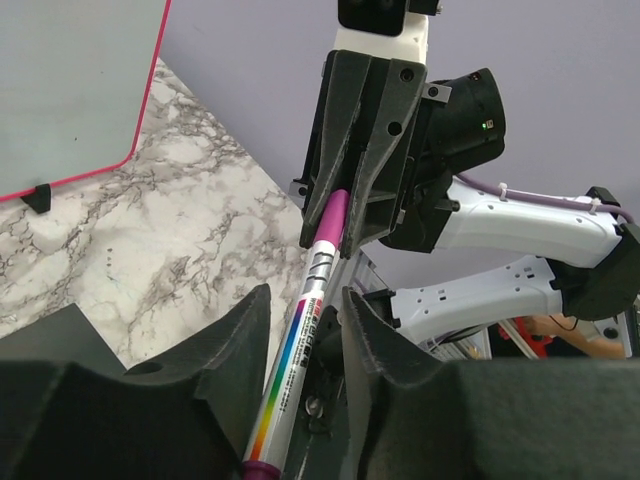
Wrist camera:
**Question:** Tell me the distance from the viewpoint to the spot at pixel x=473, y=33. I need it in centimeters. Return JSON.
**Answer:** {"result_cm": 59.0}

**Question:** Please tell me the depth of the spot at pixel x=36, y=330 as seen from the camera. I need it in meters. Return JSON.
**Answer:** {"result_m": 0.323}

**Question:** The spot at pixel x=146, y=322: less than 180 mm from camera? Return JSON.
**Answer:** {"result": false}

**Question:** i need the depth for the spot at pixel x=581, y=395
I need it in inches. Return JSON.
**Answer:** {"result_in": 1.4}

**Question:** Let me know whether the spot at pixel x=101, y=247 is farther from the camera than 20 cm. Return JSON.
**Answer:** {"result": true}

